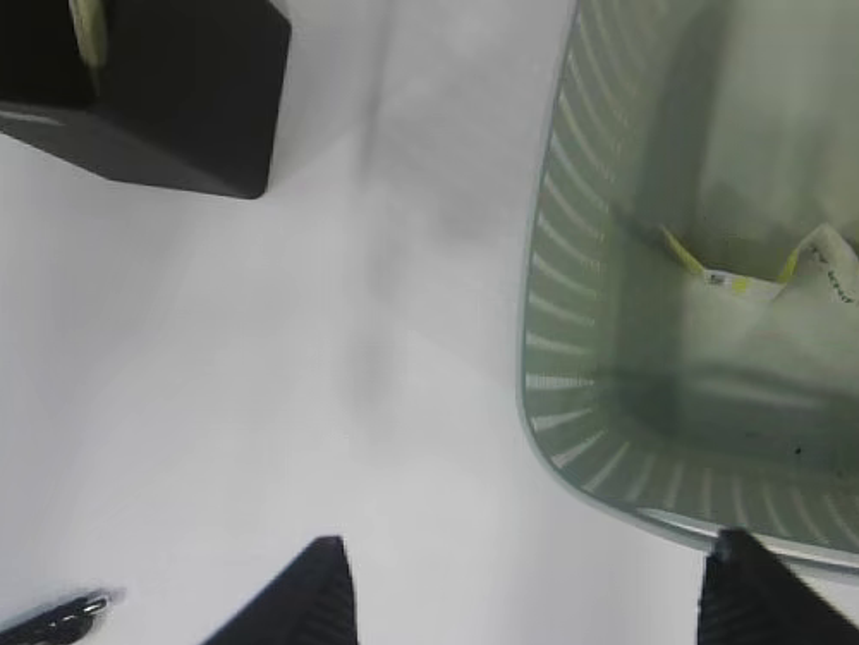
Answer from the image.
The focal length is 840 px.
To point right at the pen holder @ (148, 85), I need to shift 4.4 in left and 1.9 in up.
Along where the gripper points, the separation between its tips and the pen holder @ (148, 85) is 7.1 in.
